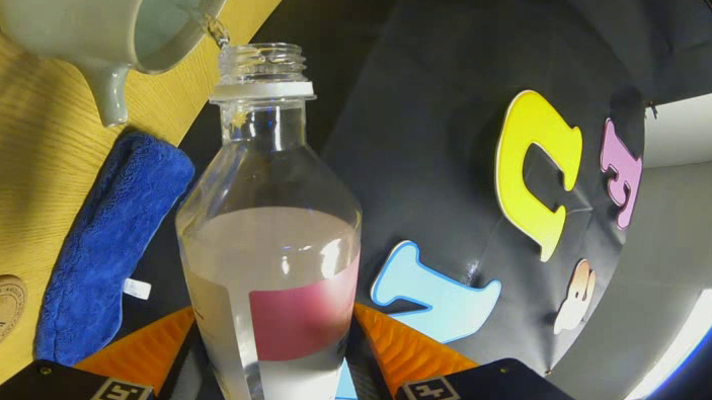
Prompt: Where along the depth axis is the point at <245, 169>, counting from the camera (meters)? Round it.
Response: 0.09 metres

Prompt: How far would I have to move to get from the point at <468, 263> to the point at <17, 260> in a straight line (meters)? Round it.
Response: 0.59 metres

Prompt: Estimate how far the point at <337, 254> lies from the point at <226, 110> in the physical scene. I need it in meters. Round it.
Response: 0.06 metres

Prompt: From where this photo was taken, how far away is the point at <226, 110> (meters)? Round it.
Response: 0.09 metres

Prompt: Taking depth into account, what's the distance between the point at <245, 169> and the point at <508, 77> (meters)? Round it.
Response: 0.62 metres

Prompt: Checking: how far is the point at <468, 263> from my camera right now (meters)? Round it.
Response: 0.53 metres

Prompt: Pick the farther one: the point at <337, 254> or the point at <508, 77>.
Response: The point at <508, 77>

Prompt: How far from the camera would you say the point at <382, 277> is (meters)? Round it.
Response: 0.47 metres

